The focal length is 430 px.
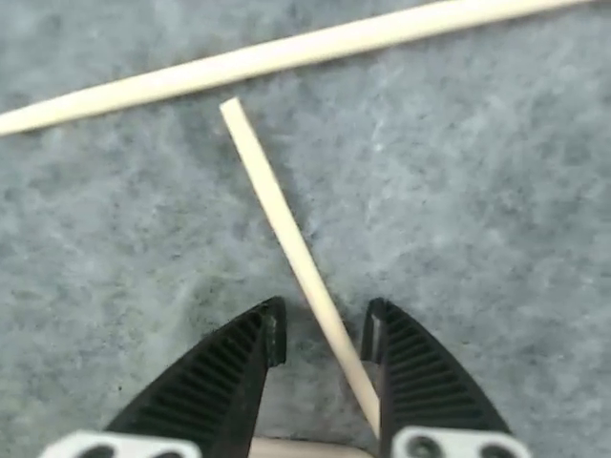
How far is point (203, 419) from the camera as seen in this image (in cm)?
8.3

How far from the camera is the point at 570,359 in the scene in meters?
0.13

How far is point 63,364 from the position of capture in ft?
0.45

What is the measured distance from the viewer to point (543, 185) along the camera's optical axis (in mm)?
109

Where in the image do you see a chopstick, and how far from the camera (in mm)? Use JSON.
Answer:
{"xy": [278, 215], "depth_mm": 110}

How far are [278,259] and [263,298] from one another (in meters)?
0.01

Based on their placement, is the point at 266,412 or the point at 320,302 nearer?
the point at 320,302

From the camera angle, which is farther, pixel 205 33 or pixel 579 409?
pixel 579 409

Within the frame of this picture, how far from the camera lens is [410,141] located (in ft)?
0.34

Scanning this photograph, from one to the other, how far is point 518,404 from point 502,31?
115 mm

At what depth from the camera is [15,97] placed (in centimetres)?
10.0

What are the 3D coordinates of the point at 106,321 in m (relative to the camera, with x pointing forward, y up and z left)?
(0.128, -0.027, 0.062)

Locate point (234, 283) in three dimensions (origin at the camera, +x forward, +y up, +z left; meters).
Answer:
(0.122, -0.015, 0.023)

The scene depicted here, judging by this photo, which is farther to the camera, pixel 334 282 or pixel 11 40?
pixel 334 282

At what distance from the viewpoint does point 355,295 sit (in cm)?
12.4

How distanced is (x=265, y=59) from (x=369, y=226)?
4.9 cm

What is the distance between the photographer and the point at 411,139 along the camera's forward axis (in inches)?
4.10

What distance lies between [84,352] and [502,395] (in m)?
0.13
